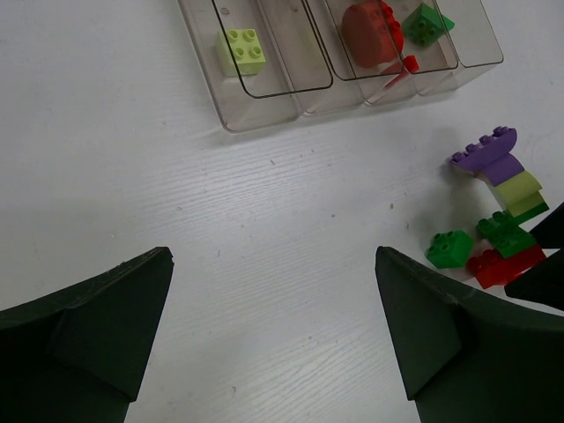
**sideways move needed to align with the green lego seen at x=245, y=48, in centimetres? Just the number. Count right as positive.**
-2.6

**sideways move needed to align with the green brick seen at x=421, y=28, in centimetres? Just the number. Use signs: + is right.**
16.4

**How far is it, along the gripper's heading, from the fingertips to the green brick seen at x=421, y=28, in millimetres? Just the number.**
331

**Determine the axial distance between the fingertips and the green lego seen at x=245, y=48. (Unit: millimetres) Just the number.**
211

